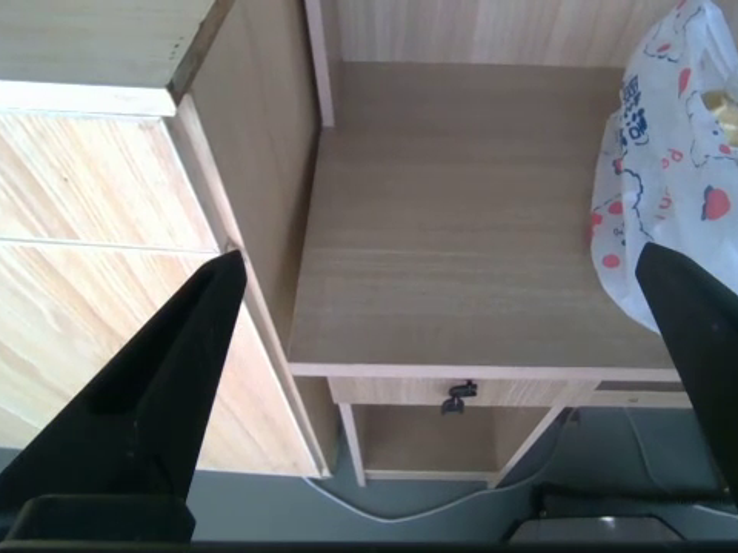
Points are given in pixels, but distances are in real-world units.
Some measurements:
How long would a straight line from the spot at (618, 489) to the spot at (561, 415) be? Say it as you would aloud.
seven inches

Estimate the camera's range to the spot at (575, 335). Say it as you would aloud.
nineteen inches

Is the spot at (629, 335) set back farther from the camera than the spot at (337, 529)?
no

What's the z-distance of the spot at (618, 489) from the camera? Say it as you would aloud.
forty-two inches

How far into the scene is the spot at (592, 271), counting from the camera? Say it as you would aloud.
twenty-one inches

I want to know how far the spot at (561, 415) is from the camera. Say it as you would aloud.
forty-six inches

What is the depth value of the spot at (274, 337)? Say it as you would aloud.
twenty-one inches

